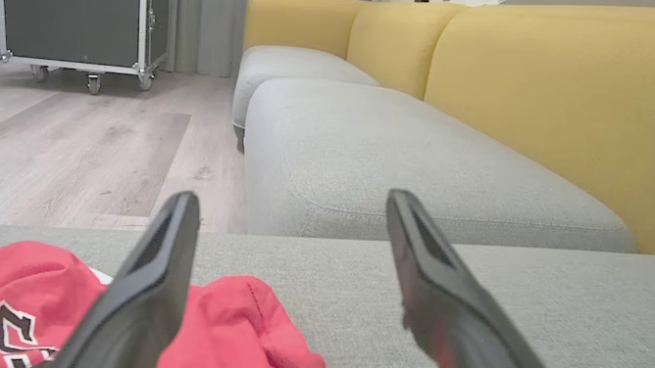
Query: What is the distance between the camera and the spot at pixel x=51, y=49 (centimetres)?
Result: 228.7cm
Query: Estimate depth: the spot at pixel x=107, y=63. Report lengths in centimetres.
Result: 235.9cm
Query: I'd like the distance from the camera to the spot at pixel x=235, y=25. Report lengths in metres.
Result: 3.436m
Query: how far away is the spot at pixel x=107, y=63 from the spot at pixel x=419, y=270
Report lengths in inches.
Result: 103.4in
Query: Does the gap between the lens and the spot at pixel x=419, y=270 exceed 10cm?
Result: no
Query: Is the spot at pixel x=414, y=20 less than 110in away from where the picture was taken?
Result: yes
